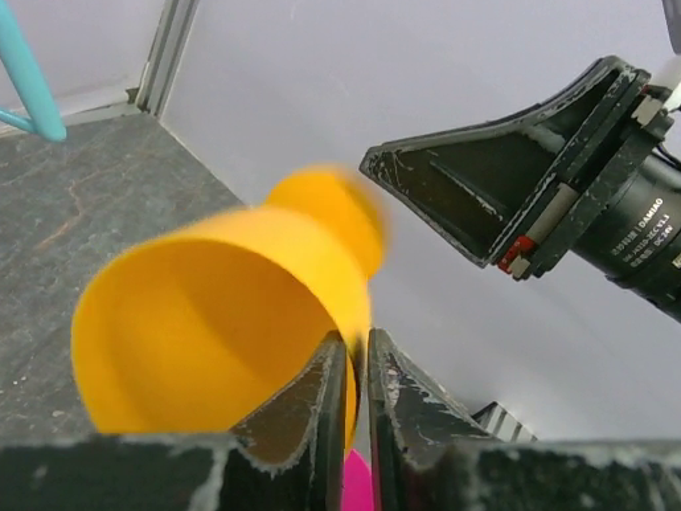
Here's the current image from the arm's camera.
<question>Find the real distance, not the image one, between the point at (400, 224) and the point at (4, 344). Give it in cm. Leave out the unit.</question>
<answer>48.1</answer>
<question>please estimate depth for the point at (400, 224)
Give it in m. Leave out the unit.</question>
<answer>0.728</answer>
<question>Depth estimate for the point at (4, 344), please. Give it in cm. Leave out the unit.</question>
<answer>48.8</answer>
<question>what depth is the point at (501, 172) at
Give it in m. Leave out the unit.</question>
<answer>0.230</answer>
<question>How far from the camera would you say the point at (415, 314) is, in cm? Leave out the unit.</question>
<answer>77.2</answer>
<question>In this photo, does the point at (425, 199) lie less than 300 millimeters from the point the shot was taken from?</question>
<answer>yes</answer>
